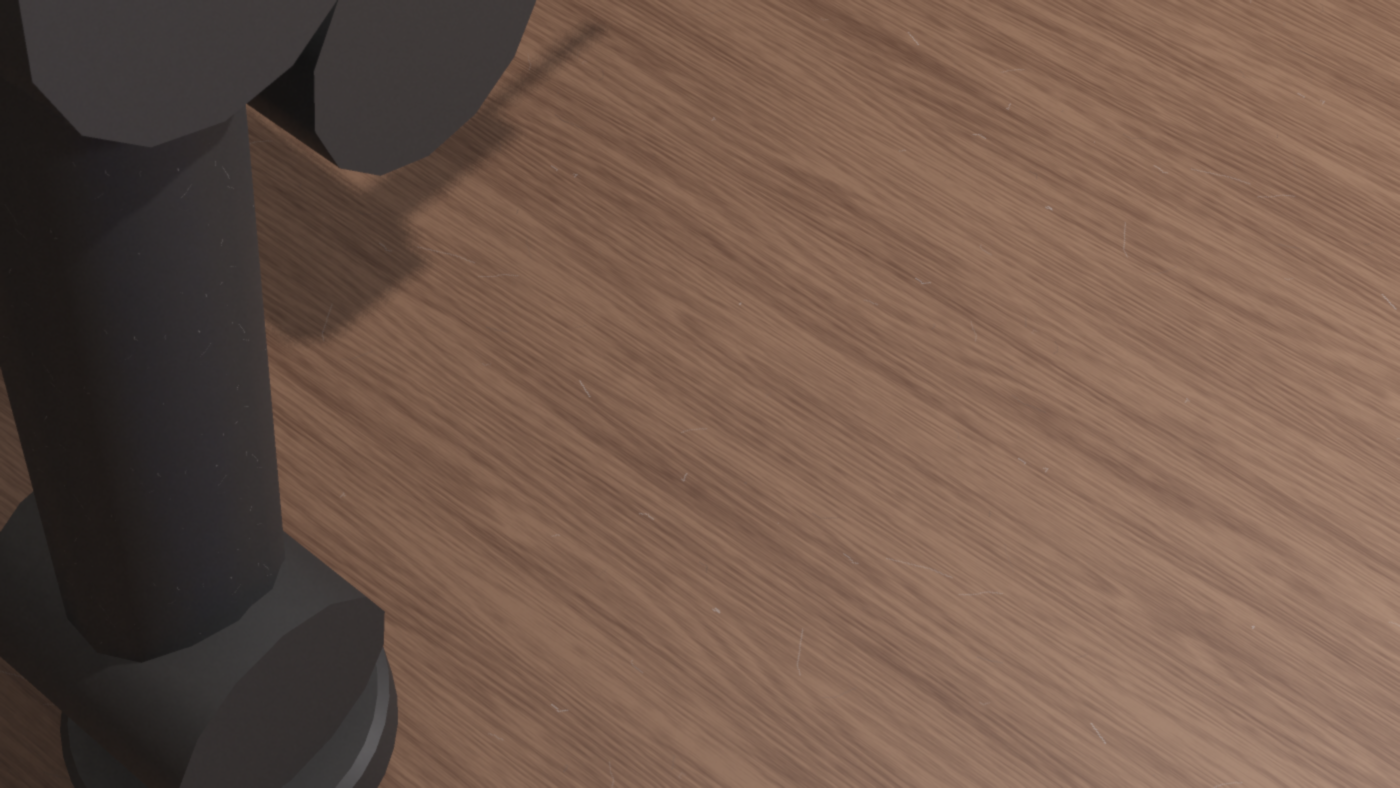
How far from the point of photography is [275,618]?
58.8 centimetres

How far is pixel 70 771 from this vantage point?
68.1 cm

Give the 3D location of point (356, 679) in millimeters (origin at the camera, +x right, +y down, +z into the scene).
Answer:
(-126, 105, 654)

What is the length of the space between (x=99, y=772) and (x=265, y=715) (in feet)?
0.371

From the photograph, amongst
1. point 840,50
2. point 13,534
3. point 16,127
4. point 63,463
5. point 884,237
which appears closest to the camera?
point 16,127

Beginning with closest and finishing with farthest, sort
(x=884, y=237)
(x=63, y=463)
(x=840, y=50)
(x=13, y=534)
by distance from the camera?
(x=63, y=463) → (x=13, y=534) → (x=884, y=237) → (x=840, y=50)

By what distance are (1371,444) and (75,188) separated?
596 mm

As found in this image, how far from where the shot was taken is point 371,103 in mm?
512

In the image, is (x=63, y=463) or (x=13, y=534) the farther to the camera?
(x=13, y=534)

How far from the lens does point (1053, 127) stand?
897 mm

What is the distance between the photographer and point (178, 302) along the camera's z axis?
18.23 inches

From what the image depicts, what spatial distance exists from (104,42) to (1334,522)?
0.594 metres

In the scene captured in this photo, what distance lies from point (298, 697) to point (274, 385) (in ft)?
0.741

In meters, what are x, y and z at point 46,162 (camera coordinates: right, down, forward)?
(-0.152, -0.054, 0.414)

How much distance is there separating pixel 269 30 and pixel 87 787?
0.382 metres

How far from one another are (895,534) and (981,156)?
0.219 metres

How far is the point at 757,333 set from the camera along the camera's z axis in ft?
2.721

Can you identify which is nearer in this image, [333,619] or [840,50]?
[333,619]

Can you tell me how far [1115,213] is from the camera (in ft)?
2.853

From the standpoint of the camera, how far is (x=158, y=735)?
0.584 m

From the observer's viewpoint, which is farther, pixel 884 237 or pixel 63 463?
pixel 884 237

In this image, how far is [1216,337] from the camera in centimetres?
83.2

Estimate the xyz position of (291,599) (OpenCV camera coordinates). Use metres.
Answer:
(-0.137, 0.069, 0.596)
